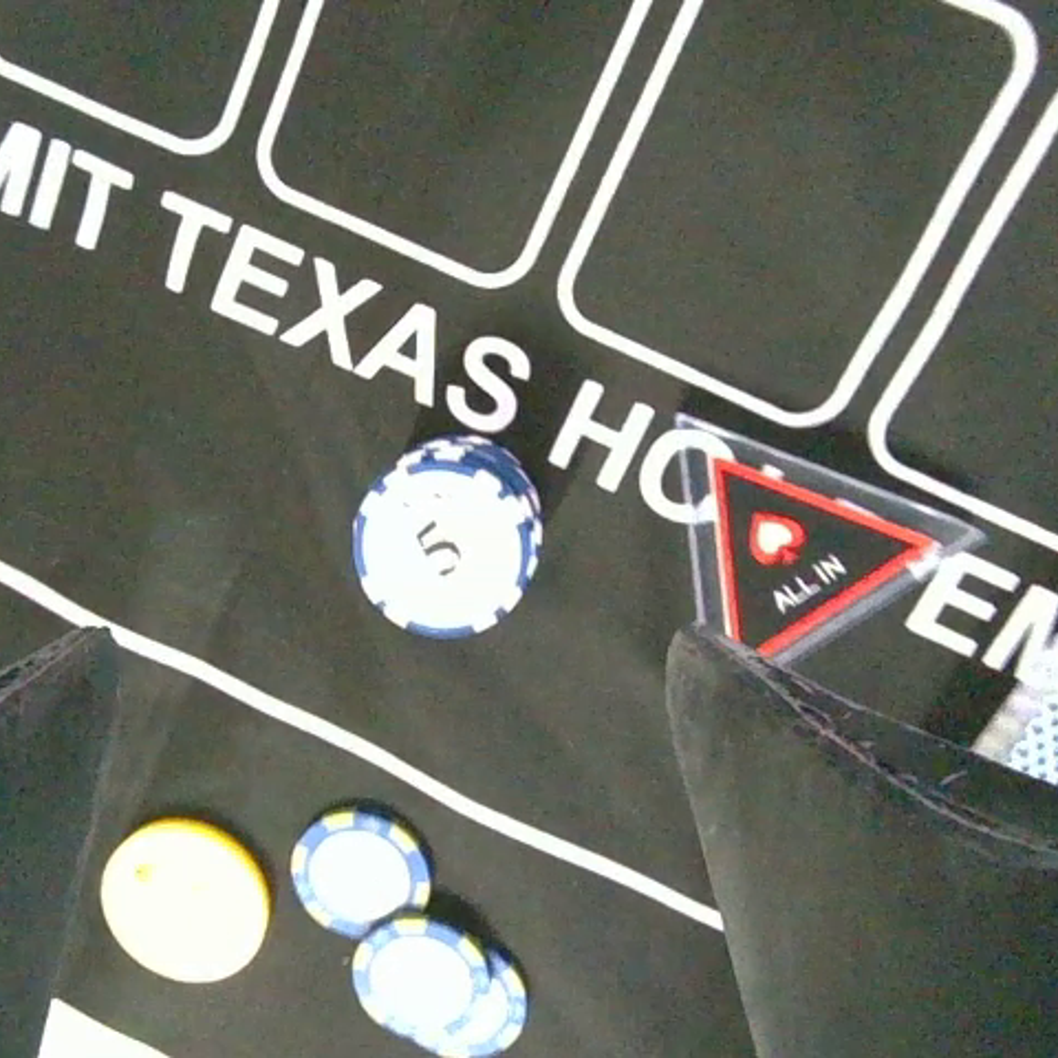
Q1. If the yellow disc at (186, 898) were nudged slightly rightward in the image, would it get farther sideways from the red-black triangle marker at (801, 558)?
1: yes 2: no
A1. 2

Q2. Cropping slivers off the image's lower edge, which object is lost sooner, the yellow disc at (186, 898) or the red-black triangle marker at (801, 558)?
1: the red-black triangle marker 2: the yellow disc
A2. 2

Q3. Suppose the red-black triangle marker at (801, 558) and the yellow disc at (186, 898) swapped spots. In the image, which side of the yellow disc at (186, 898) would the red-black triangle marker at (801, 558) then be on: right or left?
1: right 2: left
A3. 2

